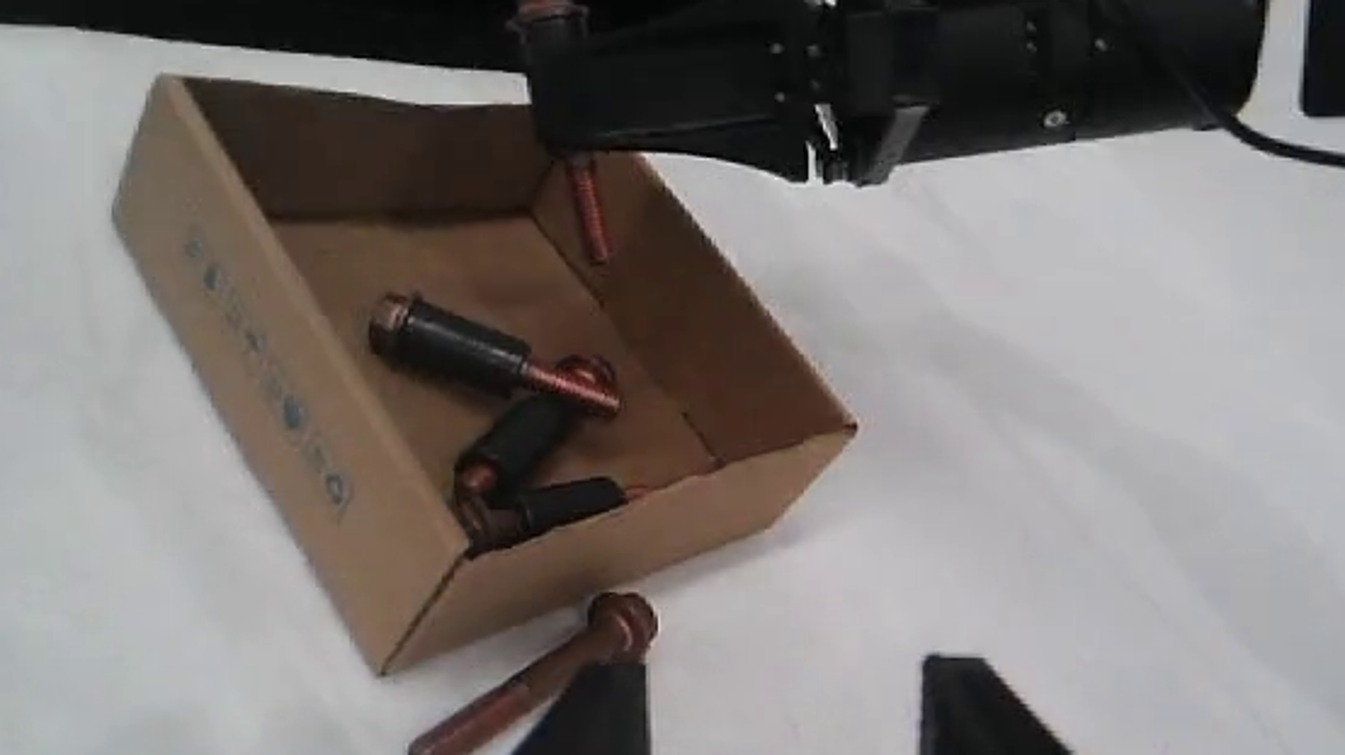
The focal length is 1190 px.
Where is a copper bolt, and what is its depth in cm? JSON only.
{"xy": [622, 622], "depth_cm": 31.0}
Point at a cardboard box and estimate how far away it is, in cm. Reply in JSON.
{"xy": [234, 209], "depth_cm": 28.2}
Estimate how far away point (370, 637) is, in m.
0.27
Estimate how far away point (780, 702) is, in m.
0.34
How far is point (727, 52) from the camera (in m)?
0.26
